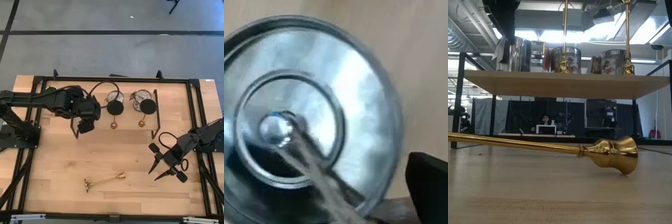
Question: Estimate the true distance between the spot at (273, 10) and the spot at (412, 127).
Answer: About 107 mm.

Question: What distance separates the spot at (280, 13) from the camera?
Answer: About 205 mm.

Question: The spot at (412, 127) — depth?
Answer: About 187 mm.

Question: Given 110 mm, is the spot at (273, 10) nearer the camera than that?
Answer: No.

